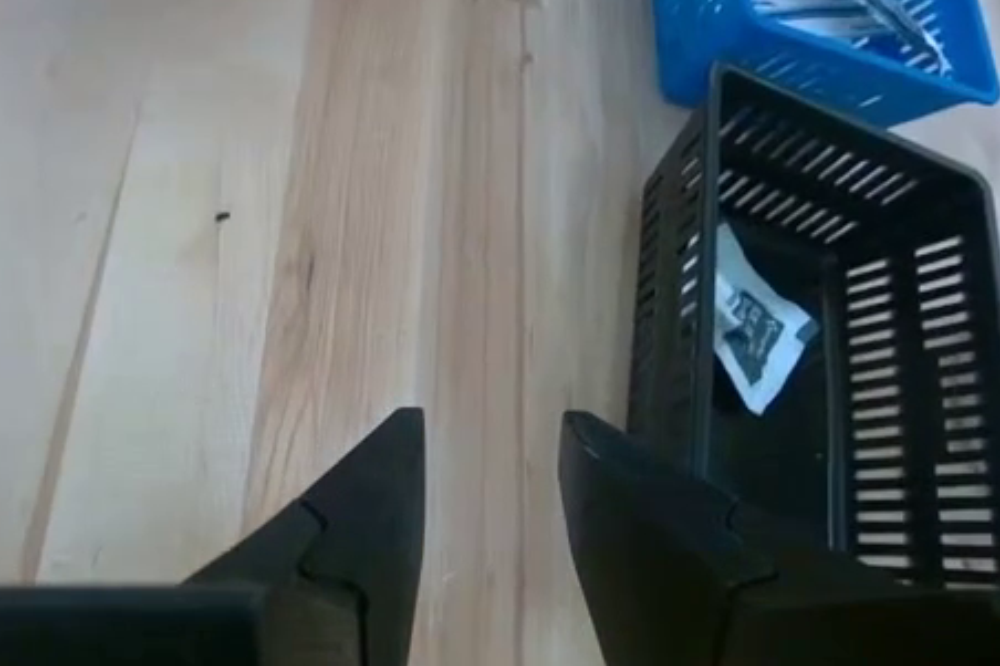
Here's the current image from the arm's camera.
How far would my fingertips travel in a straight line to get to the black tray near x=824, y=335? 20.1 cm
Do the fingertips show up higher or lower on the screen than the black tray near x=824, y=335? lower
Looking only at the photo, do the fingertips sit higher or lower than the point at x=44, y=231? lower
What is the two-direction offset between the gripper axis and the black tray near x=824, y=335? right by 13.3 cm and down by 4.2 cm
